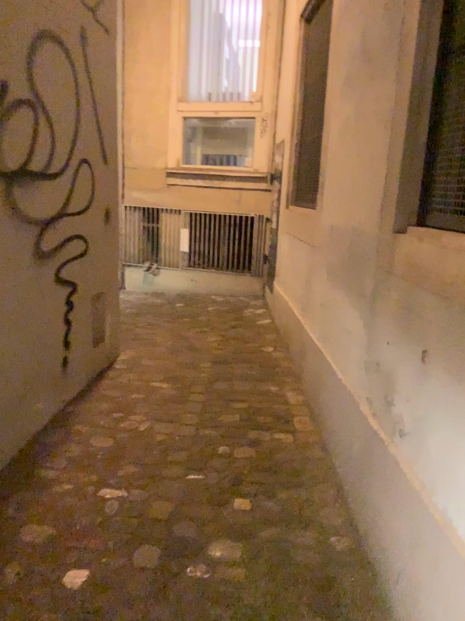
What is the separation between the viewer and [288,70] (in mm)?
4277

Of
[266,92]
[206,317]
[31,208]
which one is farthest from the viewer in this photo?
[266,92]

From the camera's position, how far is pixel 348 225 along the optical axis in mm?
2008

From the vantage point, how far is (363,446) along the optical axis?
1.67 meters

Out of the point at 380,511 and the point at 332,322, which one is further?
the point at 332,322

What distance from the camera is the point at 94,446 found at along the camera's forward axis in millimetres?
2205

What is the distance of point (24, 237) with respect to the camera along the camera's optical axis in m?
2.10

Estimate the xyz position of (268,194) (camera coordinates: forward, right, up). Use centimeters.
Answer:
(464, 34, 99)

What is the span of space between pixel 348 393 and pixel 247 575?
711 millimetres

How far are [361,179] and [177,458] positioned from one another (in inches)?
53.1

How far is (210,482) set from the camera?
2016 mm

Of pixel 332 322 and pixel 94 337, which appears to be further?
pixel 94 337

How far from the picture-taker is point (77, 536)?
1700 mm

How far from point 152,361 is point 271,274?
6.18ft

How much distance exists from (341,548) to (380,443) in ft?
1.46

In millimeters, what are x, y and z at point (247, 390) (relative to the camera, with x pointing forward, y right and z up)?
(2809, 85, -477)

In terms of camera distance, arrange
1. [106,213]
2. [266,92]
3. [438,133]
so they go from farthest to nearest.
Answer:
[266,92], [106,213], [438,133]

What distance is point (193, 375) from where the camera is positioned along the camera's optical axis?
117 inches

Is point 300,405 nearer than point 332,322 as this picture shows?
No

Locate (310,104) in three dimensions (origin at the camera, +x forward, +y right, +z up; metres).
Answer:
(3.14, 0.48, 1.22)

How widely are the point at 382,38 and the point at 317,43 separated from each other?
1.53 meters

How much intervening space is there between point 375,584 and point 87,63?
8.31ft

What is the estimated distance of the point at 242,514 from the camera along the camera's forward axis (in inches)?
72.6
